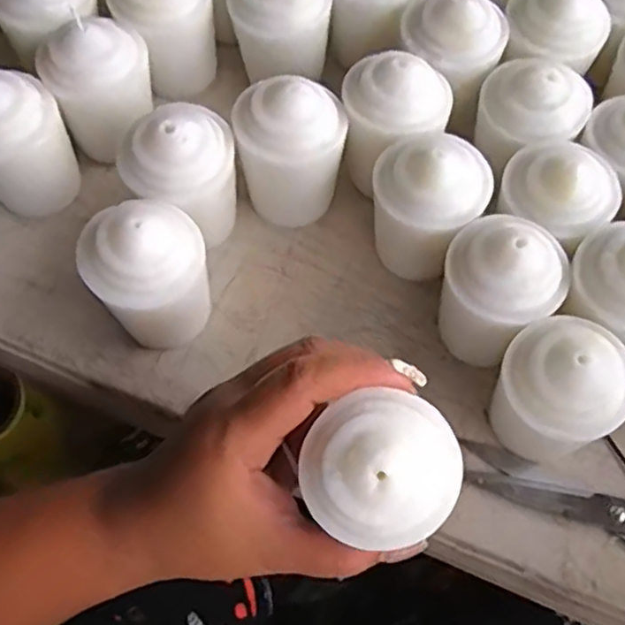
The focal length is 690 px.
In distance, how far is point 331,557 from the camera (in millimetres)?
256

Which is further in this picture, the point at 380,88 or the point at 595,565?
the point at 380,88

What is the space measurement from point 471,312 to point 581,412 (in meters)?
0.07

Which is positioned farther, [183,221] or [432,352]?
[432,352]

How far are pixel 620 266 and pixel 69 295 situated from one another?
282 mm

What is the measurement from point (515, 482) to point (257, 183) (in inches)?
7.95

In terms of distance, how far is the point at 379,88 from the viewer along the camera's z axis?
365 mm

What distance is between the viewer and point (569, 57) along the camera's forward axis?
0.39 m

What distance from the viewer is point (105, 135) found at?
1.333 feet

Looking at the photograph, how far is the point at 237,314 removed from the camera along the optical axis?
1.247 ft

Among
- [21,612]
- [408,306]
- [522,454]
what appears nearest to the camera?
[21,612]

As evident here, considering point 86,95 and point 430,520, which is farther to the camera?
point 86,95

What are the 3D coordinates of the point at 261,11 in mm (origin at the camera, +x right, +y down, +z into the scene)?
(-27, -163, 402)

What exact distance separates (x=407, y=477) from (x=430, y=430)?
18 mm

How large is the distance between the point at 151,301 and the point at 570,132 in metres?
0.23

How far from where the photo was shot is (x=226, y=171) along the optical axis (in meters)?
0.36

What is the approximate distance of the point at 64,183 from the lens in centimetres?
40.6

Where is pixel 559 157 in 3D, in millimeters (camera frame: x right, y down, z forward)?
(119, -74, 342)

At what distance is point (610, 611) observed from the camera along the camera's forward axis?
1.021 feet

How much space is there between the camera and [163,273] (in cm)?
32.3

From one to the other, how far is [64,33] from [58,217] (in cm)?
9.6

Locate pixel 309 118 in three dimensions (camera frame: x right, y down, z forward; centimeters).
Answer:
(-0.1, -9.5, 35.9)

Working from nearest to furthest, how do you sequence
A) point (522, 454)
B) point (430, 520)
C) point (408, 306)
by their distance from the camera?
point (430, 520) → point (522, 454) → point (408, 306)
